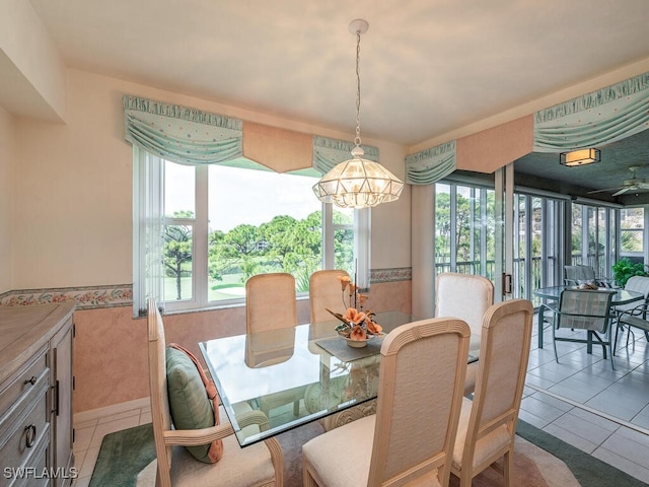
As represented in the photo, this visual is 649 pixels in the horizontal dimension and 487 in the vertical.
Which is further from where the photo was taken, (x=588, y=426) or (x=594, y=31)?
(x=588, y=426)

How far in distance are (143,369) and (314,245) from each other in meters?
1.95

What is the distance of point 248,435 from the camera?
3.61ft

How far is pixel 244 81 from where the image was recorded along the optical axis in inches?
91.6

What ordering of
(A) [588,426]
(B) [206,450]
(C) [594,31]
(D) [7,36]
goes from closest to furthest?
(B) [206,450] → (D) [7,36] → (C) [594,31] → (A) [588,426]

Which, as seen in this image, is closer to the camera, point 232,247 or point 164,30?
point 164,30

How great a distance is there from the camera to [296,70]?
7.10 feet

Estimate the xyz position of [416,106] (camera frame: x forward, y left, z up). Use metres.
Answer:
(2.72, -0.84, 1.26)

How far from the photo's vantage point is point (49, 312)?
152cm

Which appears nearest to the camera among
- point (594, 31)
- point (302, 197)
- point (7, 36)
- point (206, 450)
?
point (206, 450)

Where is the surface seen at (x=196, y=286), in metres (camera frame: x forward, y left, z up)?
(2.71, 1.18, -0.39)

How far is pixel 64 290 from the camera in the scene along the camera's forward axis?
7.06ft

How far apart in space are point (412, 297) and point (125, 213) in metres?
3.26

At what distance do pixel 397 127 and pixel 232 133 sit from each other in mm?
1732

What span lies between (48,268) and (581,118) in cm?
407

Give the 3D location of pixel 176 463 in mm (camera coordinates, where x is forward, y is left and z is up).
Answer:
(1178, 587, -874)

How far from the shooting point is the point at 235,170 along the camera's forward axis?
298 centimetres

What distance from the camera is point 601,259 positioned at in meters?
5.93

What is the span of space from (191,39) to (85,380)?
2513mm

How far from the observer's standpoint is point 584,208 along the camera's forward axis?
18.6 ft

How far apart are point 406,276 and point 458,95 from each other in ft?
7.03

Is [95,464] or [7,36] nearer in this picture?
[7,36]

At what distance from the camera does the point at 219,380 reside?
4.91ft
